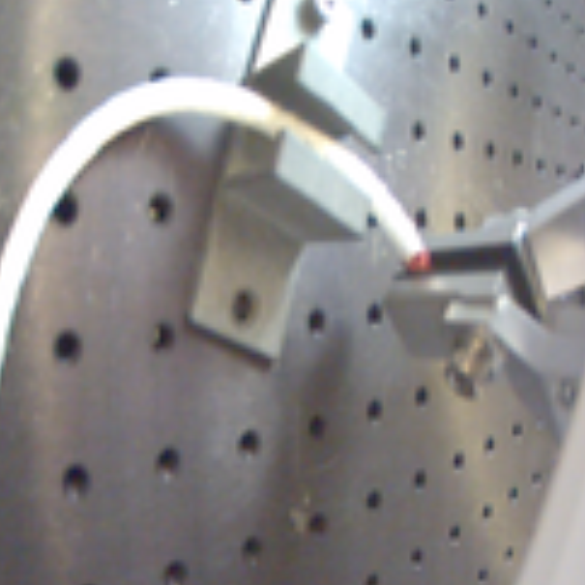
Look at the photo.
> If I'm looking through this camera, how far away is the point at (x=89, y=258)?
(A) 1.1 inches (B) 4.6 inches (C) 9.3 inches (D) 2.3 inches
B
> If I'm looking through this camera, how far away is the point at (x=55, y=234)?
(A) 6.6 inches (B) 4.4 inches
B
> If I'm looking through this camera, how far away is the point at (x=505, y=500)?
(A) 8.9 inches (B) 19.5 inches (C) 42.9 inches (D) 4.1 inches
A
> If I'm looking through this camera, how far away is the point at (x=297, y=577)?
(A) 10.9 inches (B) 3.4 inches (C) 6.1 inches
C
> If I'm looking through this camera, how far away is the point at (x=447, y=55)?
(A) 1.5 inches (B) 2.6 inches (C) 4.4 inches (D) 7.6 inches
D
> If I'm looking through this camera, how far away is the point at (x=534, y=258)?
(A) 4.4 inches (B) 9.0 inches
A
